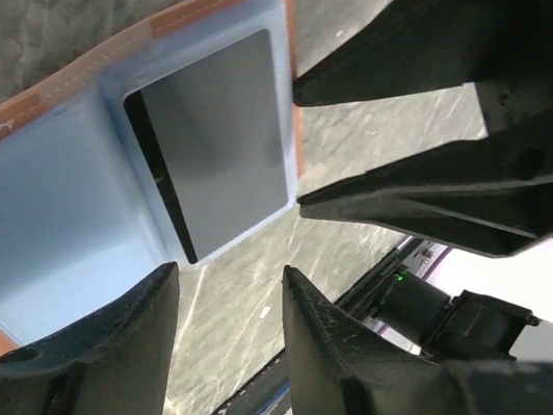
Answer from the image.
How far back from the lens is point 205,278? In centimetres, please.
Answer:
Close to 23.2cm.
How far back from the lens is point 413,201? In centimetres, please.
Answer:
Close to 15.9cm.
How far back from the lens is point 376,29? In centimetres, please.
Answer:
Close to 16.0cm.
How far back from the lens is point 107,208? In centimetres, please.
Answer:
Close to 14.1cm.
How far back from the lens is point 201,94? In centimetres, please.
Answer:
Close to 14.4cm.
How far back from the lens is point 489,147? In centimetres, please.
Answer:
Close to 12.8cm.
